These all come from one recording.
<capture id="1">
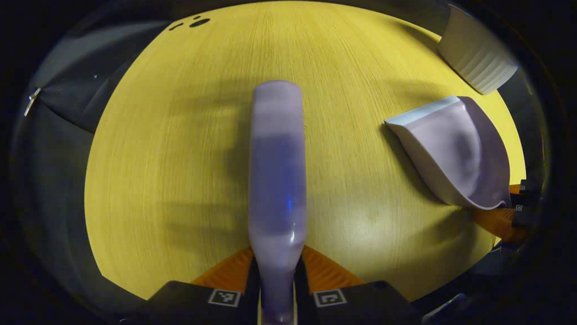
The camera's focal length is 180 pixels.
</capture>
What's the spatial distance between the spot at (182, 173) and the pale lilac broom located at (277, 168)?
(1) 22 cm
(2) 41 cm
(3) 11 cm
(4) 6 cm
3
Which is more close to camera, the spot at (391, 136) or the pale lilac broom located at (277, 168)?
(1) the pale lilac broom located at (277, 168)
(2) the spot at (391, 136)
1
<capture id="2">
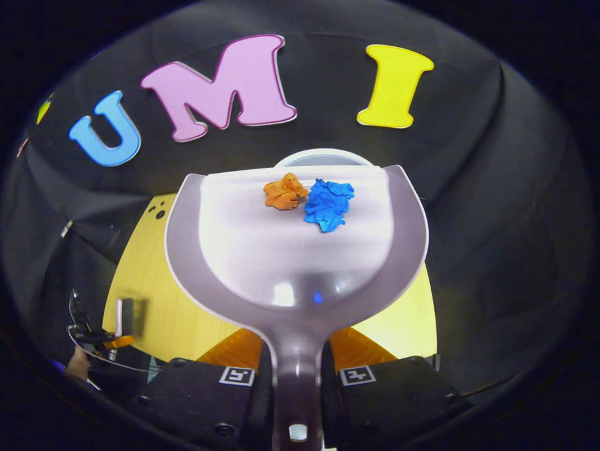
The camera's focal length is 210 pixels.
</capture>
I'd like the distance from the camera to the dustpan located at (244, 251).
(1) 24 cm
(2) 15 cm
2
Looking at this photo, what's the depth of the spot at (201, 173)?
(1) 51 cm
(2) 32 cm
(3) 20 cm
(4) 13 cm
1
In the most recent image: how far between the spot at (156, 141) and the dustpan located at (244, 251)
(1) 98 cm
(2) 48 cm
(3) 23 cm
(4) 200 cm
2
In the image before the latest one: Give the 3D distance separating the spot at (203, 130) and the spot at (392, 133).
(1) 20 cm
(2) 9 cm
1
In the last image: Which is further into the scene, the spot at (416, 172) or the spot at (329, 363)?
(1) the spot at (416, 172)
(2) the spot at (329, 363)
1
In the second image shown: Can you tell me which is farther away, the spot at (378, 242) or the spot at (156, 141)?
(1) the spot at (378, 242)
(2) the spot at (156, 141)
2
